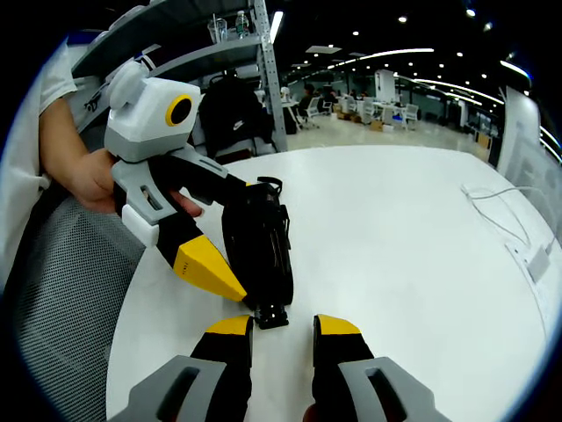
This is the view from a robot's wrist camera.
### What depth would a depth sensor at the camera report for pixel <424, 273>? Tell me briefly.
The camera is 14.7 cm from pixel <424, 273>.

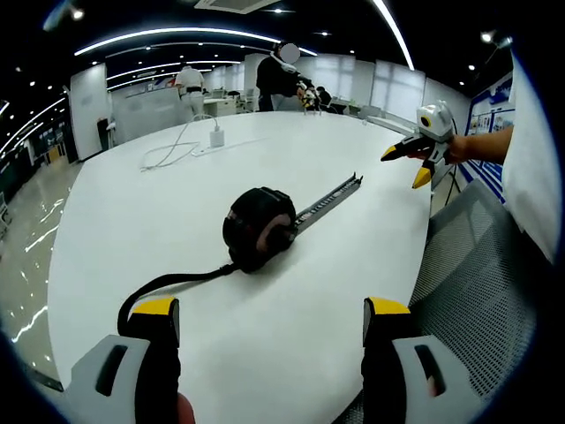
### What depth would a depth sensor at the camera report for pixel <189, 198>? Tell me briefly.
The camera is 32.7 cm from pixel <189, 198>.

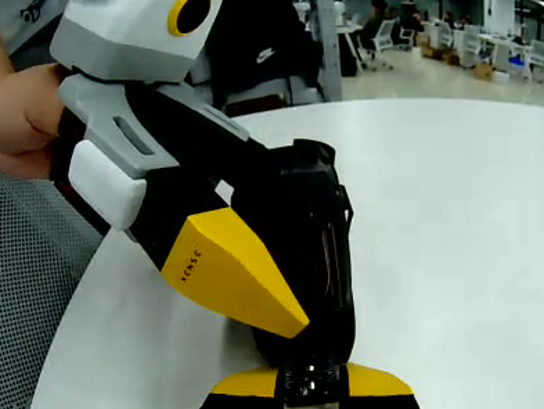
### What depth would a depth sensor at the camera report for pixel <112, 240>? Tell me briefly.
The camera is 25.8 cm from pixel <112, 240>.

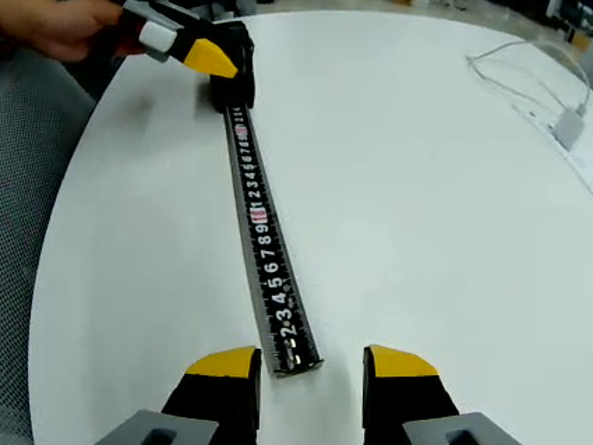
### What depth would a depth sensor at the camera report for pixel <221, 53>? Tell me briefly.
The camera is 22.4 cm from pixel <221, 53>.

